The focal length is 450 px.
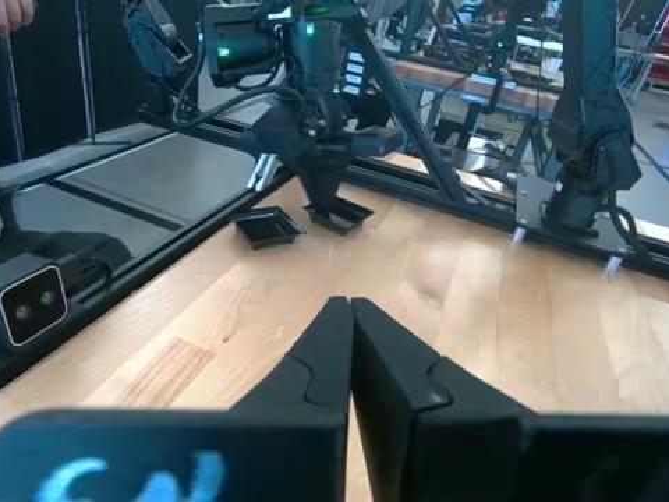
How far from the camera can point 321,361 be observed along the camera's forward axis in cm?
7.3

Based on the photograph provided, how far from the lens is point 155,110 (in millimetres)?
683

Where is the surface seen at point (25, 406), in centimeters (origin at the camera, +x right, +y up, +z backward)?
(-17.8, -9.0, -24.7)

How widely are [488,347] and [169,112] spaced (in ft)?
1.85

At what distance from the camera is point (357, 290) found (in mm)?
411

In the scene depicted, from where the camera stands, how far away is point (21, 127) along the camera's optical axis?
2.10m

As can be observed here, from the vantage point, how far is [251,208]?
518mm

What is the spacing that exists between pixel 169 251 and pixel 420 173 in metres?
0.36

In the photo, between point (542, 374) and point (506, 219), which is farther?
point (506, 219)

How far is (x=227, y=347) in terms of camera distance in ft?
1.05

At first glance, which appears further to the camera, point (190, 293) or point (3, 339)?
point (190, 293)

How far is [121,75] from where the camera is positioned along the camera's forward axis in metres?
2.63

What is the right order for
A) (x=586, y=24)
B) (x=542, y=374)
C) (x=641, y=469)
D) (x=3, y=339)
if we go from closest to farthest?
1. (x=641, y=469)
2. (x=3, y=339)
3. (x=542, y=374)
4. (x=586, y=24)

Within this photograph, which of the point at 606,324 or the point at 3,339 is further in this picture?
the point at 606,324

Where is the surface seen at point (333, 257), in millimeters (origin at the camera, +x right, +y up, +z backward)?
(-1, -6, -450)

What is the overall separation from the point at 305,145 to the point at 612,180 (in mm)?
342

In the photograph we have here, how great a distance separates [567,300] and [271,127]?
0.34 metres

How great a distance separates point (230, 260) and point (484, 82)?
1.50m

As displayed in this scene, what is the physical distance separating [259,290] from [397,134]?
0.821 feet

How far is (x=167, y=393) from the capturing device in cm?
27.4

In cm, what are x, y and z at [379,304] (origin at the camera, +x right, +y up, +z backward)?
(3.9, -4.7, -39.8)

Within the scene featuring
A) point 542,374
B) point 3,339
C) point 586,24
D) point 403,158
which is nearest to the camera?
point 3,339

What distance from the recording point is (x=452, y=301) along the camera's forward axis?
424 mm
